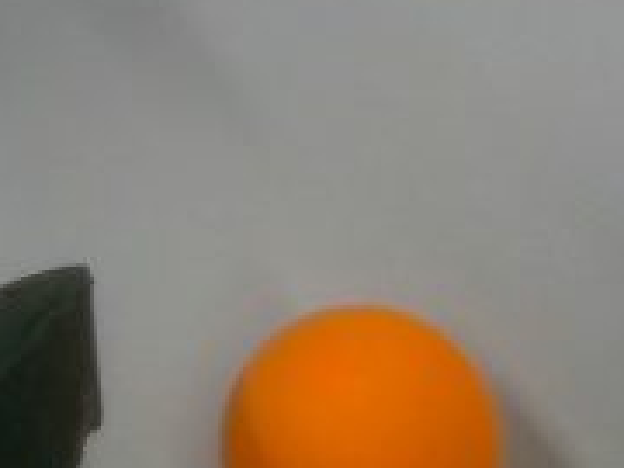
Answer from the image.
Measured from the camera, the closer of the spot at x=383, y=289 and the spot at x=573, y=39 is the spot at x=383, y=289.
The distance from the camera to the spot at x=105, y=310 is one hundred fifty-four millimetres.
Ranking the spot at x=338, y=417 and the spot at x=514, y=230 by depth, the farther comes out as the spot at x=514, y=230.
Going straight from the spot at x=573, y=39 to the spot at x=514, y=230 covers sixty-three millimetres.
